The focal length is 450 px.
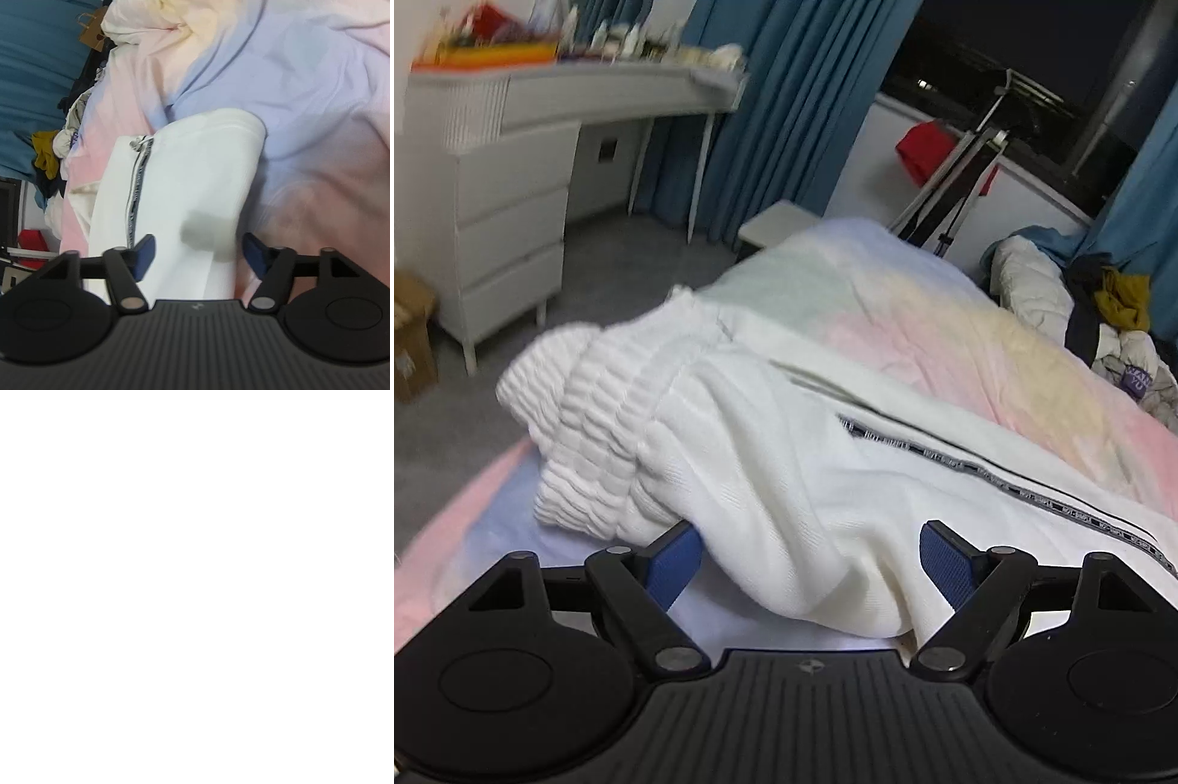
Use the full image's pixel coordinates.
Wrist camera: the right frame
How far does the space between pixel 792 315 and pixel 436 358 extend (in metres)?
1.194

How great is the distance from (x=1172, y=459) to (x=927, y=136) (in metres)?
1.259

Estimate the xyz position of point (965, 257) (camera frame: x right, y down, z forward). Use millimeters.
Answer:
(713, -550, 1662)

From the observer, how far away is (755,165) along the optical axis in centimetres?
174.2

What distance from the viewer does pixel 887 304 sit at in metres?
0.573

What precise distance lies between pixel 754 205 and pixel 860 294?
1.458 metres

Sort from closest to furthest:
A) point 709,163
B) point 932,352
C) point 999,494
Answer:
point 999,494 → point 932,352 → point 709,163

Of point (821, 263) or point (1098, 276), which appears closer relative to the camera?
point (821, 263)

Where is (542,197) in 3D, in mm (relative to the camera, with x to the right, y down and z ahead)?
(-633, -509, 964)

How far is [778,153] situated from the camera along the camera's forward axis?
166.5cm

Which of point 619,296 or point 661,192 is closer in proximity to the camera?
point 619,296

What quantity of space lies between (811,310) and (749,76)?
157.3cm

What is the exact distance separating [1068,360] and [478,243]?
4.208 ft

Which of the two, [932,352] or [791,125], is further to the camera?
[791,125]

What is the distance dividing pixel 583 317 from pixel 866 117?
131.1 centimetres

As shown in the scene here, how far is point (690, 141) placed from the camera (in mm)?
1732

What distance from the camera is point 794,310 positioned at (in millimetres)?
492

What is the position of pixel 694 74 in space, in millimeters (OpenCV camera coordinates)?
(-308, -1038, 1179)

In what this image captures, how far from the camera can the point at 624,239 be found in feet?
5.852

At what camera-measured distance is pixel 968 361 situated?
56.2cm

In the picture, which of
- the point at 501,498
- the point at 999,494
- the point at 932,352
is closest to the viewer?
the point at 501,498

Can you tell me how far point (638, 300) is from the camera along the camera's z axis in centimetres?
152.8

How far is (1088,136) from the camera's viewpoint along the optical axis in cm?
130.1
